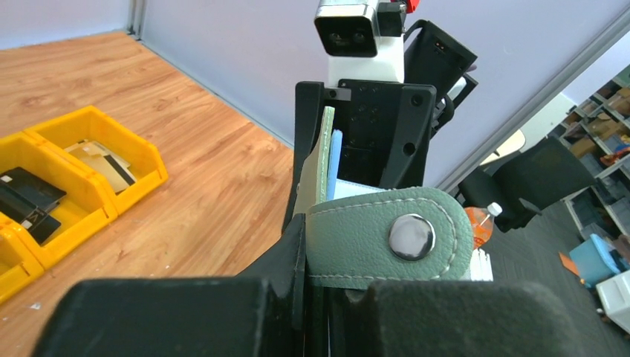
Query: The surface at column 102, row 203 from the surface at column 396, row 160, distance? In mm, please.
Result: approximately 479 millimetres
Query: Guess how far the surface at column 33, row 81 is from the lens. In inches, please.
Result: approximately 25.1 inches
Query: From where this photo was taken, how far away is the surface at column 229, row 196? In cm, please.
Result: approximately 69.1 centimetres
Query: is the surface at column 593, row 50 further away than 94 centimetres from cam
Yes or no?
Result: no
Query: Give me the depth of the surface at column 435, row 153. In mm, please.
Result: approximately 876 millimetres
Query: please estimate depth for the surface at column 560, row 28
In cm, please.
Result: approximately 65.5 centimetres
